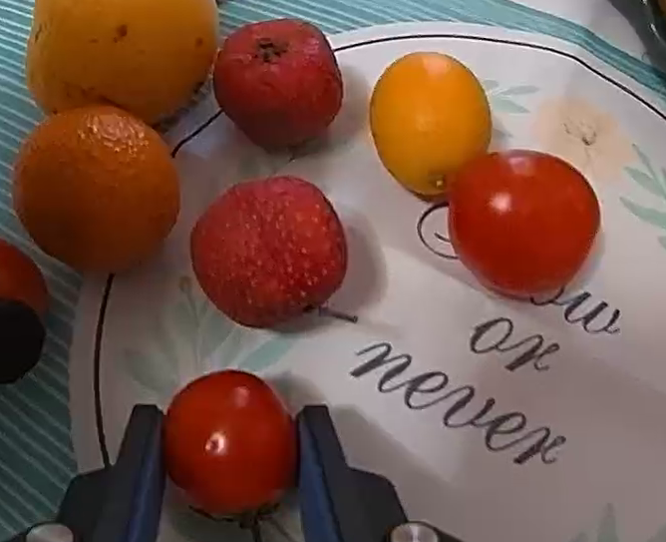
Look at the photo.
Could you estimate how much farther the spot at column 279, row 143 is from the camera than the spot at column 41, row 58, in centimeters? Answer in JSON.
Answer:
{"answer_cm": 2.4}
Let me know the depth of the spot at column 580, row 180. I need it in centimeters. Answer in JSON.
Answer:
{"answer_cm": 12.9}
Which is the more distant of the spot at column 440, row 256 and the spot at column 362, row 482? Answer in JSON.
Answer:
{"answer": "spot at column 440, row 256"}
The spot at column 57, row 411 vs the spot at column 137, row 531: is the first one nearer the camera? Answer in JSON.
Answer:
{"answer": false}
